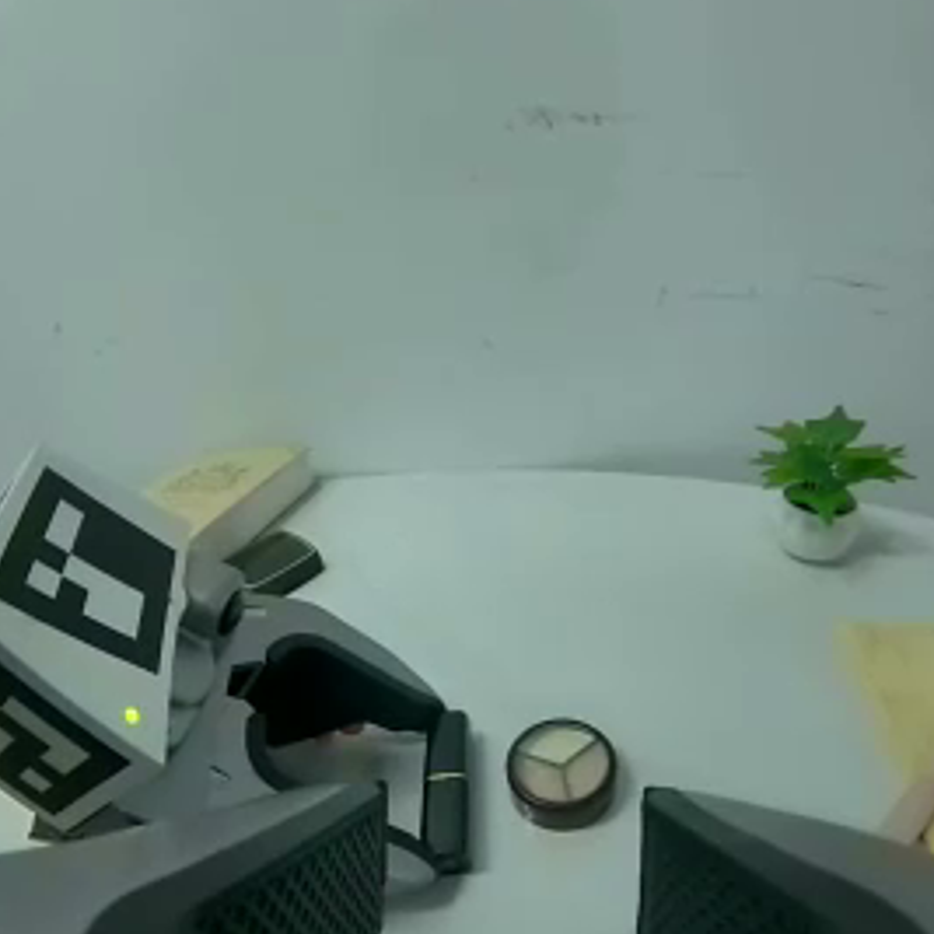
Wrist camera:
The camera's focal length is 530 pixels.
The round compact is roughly 5 centimetres across.
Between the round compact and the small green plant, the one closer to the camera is the round compact.
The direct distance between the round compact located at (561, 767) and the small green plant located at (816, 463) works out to 26 centimetres.
